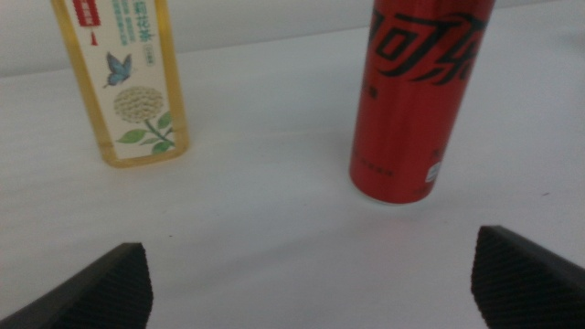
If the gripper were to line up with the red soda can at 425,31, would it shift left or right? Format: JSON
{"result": "right"}
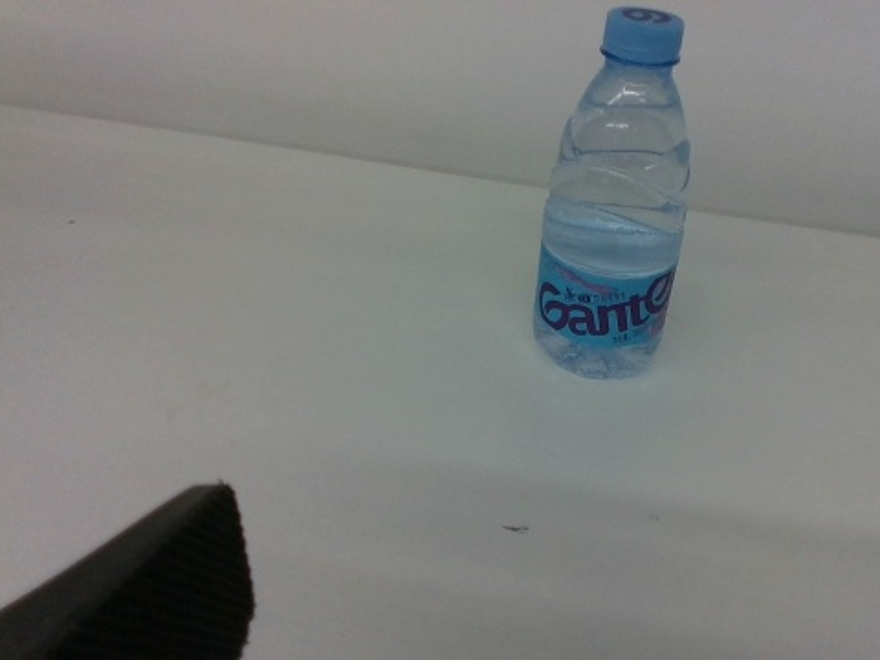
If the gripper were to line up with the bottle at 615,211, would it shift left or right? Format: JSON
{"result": "right"}
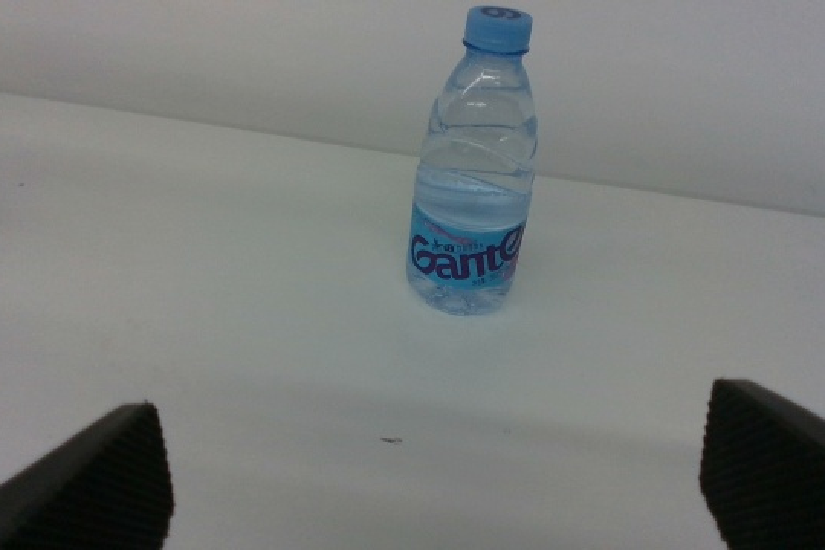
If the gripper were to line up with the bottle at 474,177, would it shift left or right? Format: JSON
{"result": "right"}
